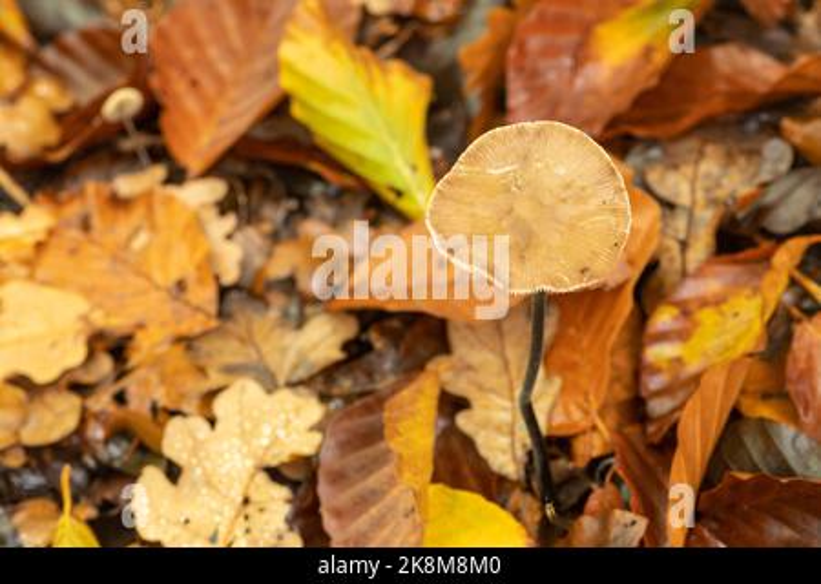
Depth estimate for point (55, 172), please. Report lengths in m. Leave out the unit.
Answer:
0.417
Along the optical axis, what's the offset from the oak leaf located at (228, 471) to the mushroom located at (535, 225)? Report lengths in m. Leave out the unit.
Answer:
-0.062
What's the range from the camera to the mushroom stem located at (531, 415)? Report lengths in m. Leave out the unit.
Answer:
0.317
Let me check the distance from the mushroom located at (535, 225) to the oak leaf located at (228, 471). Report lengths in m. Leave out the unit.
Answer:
0.105
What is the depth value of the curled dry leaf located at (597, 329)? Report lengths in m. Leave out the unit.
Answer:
0.339
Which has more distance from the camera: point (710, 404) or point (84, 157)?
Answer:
point (84, 157)
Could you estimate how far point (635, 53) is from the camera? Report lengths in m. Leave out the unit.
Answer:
0.371
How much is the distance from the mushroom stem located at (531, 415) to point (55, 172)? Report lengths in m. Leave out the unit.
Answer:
0.171
